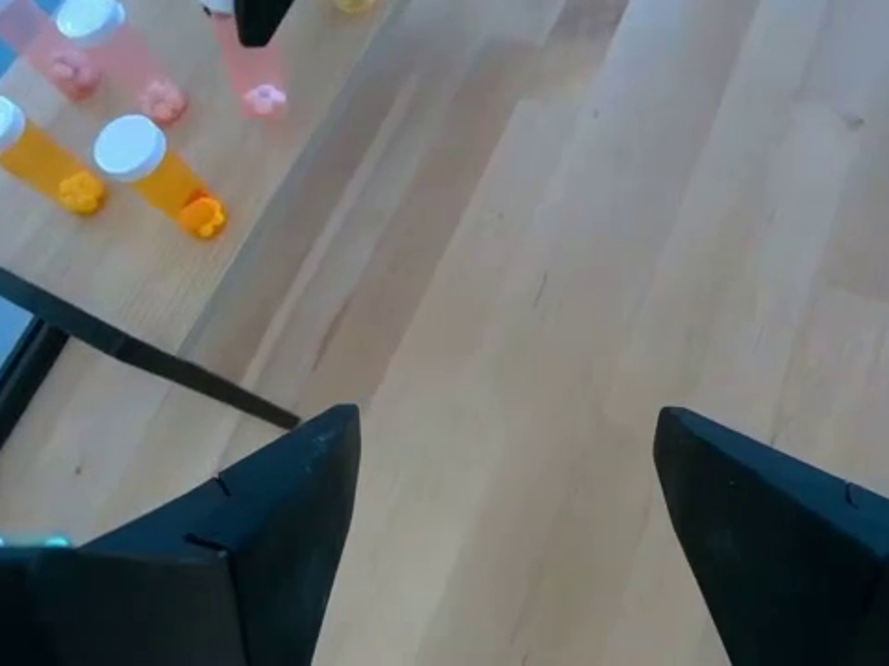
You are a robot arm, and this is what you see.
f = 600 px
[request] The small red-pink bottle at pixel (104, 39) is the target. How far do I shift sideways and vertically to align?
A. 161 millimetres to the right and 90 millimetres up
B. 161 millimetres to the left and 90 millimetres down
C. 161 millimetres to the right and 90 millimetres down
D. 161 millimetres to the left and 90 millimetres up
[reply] D
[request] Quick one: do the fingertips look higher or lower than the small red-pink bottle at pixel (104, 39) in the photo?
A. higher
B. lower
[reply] B
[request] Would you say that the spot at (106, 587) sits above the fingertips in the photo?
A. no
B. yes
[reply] A
